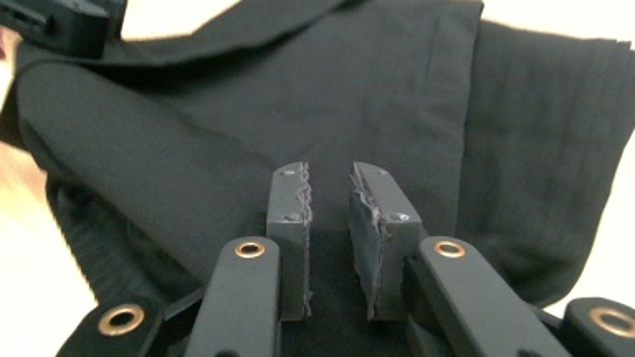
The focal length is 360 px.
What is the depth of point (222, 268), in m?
0.065
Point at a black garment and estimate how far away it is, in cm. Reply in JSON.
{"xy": [346, 70], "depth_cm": 20.1}
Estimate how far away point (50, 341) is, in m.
0.174
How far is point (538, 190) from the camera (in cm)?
14.4
